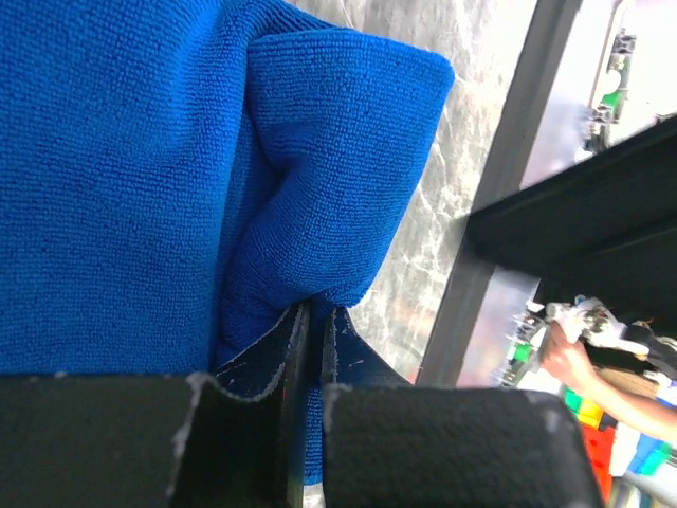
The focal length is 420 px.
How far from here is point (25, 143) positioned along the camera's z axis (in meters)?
0.080

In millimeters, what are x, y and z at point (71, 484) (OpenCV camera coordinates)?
(-19, 16, 29)

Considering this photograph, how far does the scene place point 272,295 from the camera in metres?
0.130

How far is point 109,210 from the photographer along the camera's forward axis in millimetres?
95

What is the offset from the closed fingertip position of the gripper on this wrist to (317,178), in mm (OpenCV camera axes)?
(1, -39, -34)

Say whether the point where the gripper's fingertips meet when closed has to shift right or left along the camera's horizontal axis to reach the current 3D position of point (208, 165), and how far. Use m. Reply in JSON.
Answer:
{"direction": "left", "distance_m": 0.027}

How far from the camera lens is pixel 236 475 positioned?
52mm

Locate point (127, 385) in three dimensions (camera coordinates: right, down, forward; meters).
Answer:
(-0.017, 0.011, 0.034)

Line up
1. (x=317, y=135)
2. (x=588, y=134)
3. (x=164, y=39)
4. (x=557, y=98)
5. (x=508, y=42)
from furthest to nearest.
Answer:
(x=588, y=134) → (x=557, y=98) → (x=508, y=42) → (x=317, y=135) → (x=164, y=39)

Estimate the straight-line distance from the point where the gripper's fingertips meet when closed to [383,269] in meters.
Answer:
0.096

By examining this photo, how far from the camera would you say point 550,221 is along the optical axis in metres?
0.120

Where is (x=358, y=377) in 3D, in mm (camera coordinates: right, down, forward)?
(4, 23, 78)

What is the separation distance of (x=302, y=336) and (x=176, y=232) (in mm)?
42

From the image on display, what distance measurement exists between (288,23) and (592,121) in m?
0.796

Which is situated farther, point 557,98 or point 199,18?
point 557,98

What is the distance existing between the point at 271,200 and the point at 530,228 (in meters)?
0.079

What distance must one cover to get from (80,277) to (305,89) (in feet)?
0.236

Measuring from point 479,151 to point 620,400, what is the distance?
1.553 feet

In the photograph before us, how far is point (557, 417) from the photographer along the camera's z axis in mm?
32

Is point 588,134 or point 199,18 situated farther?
point 588,134

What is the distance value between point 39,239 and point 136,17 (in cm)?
5.1

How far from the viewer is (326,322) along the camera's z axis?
0.115 metres

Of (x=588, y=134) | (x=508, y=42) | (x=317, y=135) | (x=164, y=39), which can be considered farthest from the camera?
(x=588, y=134)

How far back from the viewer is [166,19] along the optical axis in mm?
89

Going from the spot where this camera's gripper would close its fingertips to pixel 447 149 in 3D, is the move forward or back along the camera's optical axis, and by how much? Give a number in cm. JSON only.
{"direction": "forward", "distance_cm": 11.2}

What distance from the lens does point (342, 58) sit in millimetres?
104

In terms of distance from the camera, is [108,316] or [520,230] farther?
[520,230]
